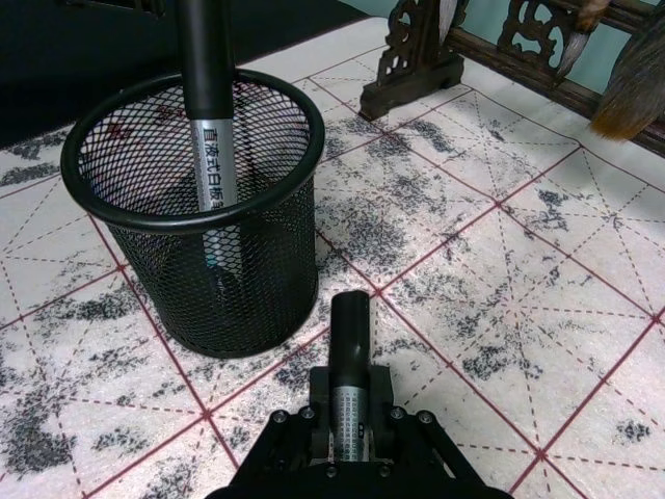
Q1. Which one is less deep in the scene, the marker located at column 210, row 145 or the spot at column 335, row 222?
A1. The marker located at column 210, row 145

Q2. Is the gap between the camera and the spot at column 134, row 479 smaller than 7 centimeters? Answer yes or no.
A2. No

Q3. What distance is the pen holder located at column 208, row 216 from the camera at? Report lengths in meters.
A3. 0.117 meters

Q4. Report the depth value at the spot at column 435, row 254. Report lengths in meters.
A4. 0.231 meters

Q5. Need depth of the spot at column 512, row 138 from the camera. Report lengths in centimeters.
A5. 29.9 centimeters

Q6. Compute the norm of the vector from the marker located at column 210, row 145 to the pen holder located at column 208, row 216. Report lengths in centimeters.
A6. 5.5 centimeters

